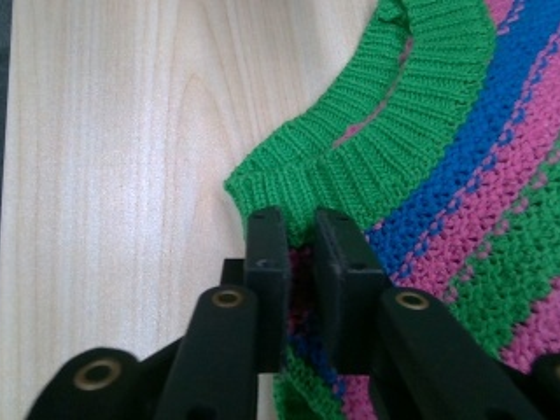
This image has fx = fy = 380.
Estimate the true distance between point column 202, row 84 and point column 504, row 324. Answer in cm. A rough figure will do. 12 centimeters
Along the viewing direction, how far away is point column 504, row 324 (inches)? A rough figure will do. 3 inches
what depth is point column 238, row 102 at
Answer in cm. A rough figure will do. 13 centimeters
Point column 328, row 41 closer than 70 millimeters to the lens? nope
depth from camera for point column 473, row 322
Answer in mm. 87 millimeters
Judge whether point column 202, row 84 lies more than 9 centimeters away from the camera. yep
